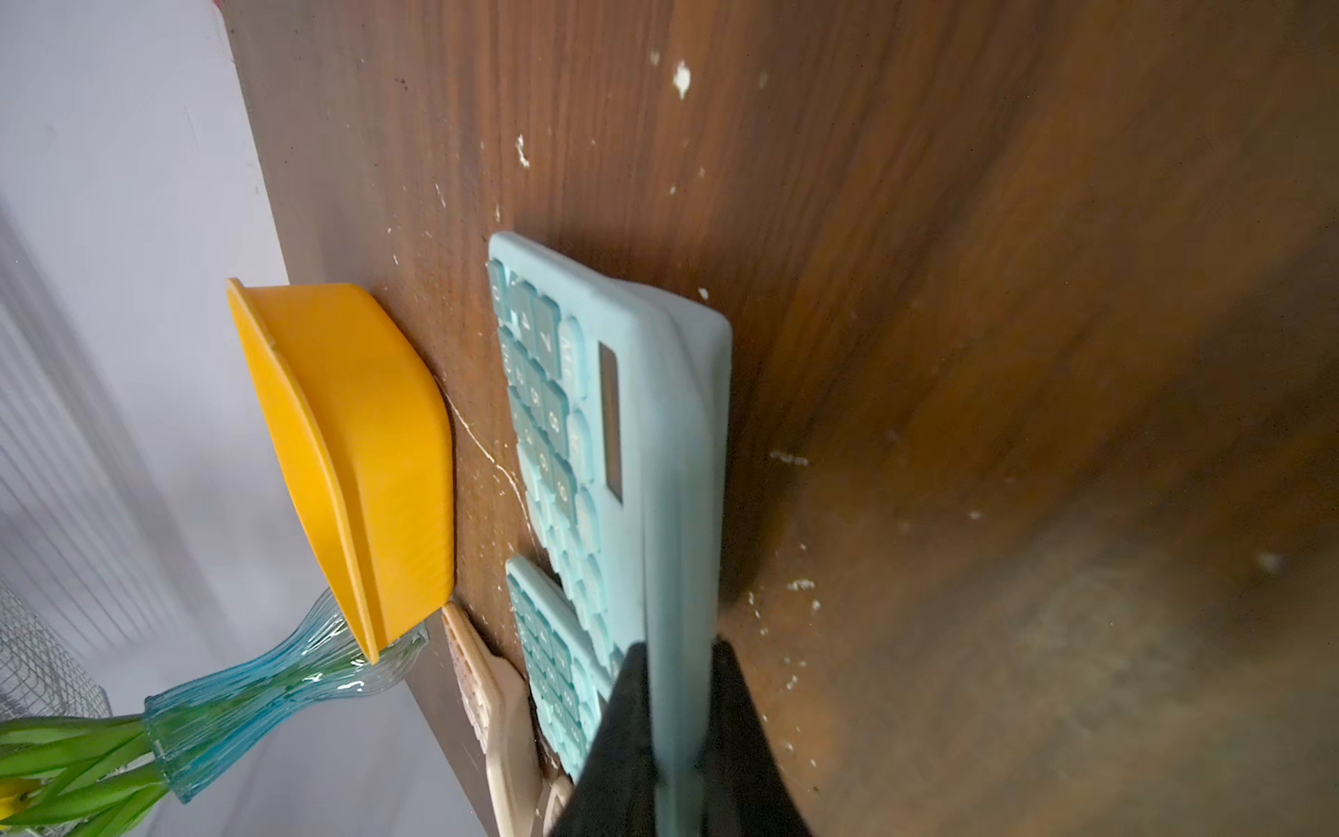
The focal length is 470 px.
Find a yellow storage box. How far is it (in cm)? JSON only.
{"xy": [346, 388], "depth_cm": 23.2}
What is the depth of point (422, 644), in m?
0.500
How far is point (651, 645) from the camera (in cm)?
7.3
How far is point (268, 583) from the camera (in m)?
0.664
